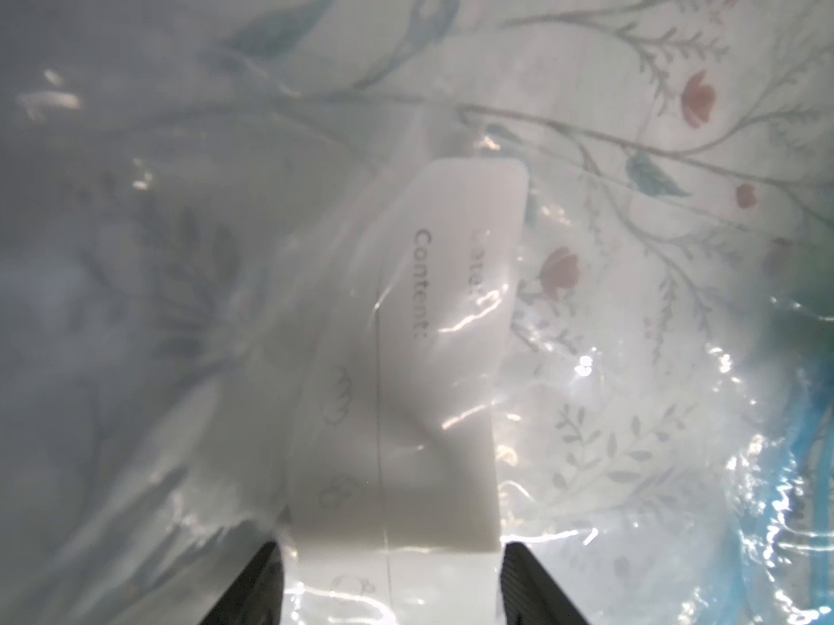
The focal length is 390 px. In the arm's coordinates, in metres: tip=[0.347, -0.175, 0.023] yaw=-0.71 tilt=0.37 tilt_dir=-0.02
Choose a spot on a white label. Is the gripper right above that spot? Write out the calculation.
White label: at (392, 485)
Where the gripper would land: (389, 544)
Error right in the image ~ 0.001 m
Error up in the image ~ 0.017 m
Image right, in the arm's axes = (cos(yaw), sin(yaw)) = (cos(-0.71), sin(-0.71)) = (0.758, -0.652)
Image up, in the arm's axes = (-sin(yaw), cos(yaw)) = (0.652, 0.758)
Move = error right * image right + error up * image up = 0.001 * (0.758, -0.652) + 0.017 * (0.652, 0.758) = (0.012, 0.012) m
Goal = tip + move = (0.347, -0.175) + (0.012, 0.012) = (0.359, -0.163) m
Length of the move = sqrt(0.012**2 + 0.012**2) = 0.017 m
Lined up (within 0.02 m)? 0.017 < 0.02, so yes
